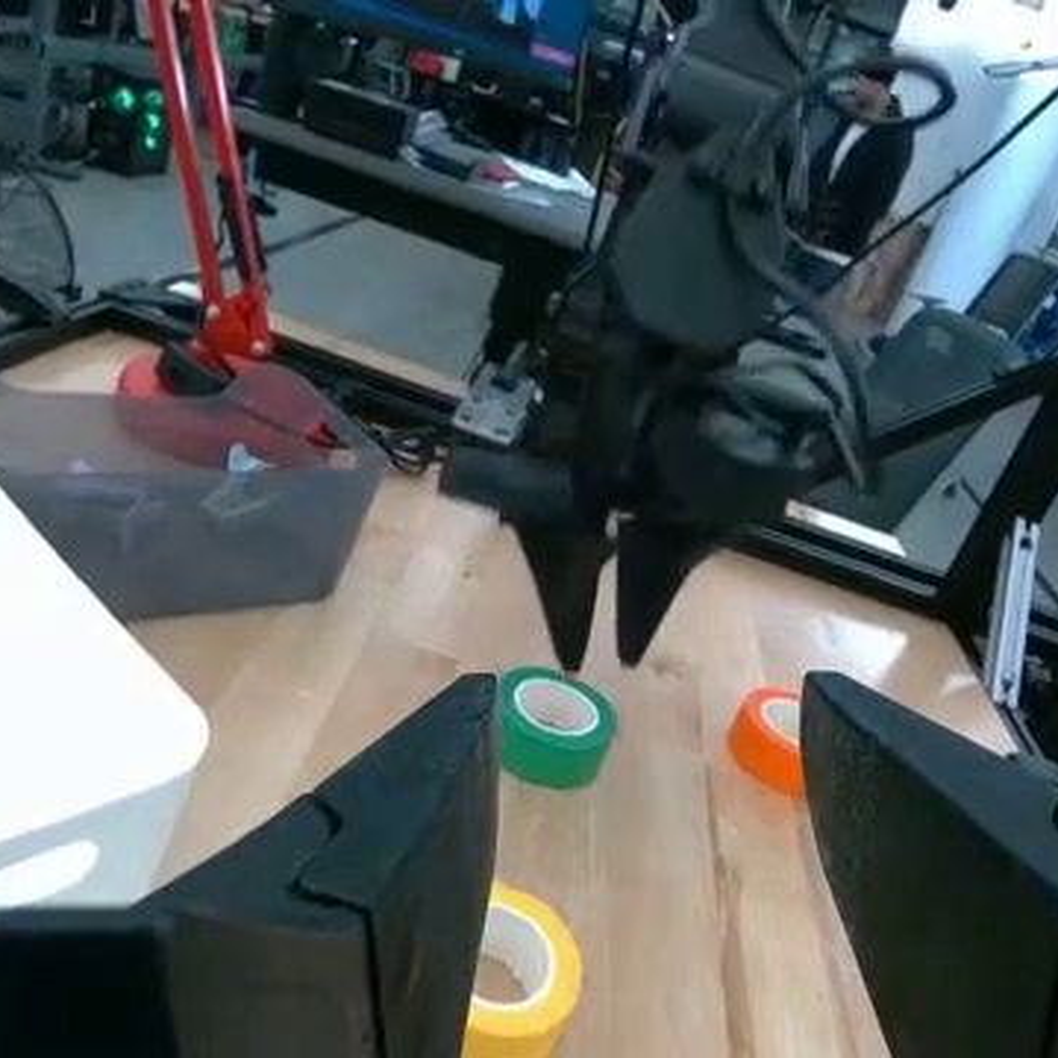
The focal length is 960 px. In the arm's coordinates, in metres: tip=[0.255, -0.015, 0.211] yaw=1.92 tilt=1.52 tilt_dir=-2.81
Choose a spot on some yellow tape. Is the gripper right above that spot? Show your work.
Yellow tape: pixel (539, 965)
Going straight down, the gripper lands: below the picture
Offset right in the picture ≈ 0.050 m
Offset up in the picture ≈ 0.150 m
Picture right, in the arm's axes = (cos(yaw), sin(yaw)) = (cos(1.92), sin(1.92)) = (-0.342, 0.940)
Picture up, in the arm's axes = (-sin(yaw), cos(yaw)) = (-0.940, -0.342)
Move = offset right × picture right + offset up × picture up = 0.050 × (-0.342, 0.940) + 0.150 × (-0.940, -0.342) = (-0.158, -0.004) m
Goal = tip + move = (0.255, -0.015) + (-0.158, -0.004) = (0.097, -0.019) m
Length of the move = √((-0.158)² + (-0.004)²) = 0.158 m
Lined up (within 0.02 m)? 0.158 ≥ 0.02, so no
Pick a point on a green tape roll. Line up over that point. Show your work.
Green tape roll: pixel (553, 709)
Going straight down, the gripper lands: below the picture
Offset right in the picture ≈ 0.051 m
Offset up in the picture ≈ 0.298 m
Picture right, in the arm's axes = (cos(yaw), sin(yaw)) = (cos(1.92), sin(1.92)) = (-0.342, 0.940)
Picture up, in the arm's axes = (-sin(yaw), cos(yaw)) = (-0.940, -0.342)
Move = offset right × picture right + offset up × picture up = 0.051 × (-0.342, 0.940) + 0.298 × (-0.940, -0.342) = (-0.298, -0.054) m
Goal = tip + move = (0.255, -0.015) + (-0.298, -0.054) = (-0.043, -0.069) m
Length of the move = √((-0.298)² + (-0.054)²) = 0.303 m
Lined up before moving (within 0.02 m)? 0.303 ≥ 0.02, so no
